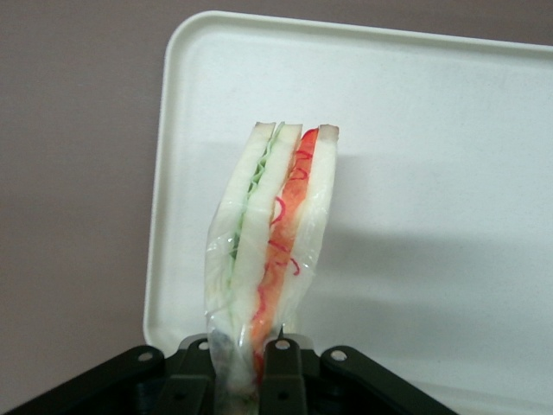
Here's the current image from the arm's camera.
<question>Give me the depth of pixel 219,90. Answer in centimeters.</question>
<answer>~24.3 cm</answer>
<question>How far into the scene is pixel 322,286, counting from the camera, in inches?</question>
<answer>~10.0 in</answer>
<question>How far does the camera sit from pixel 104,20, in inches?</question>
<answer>~9.7 in</answer>
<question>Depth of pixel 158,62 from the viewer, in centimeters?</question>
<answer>~24.6 cm</answer>
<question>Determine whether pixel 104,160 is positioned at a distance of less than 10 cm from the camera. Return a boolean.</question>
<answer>false</answer>
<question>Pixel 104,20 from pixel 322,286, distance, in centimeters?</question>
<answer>~25.6 cm</answer>
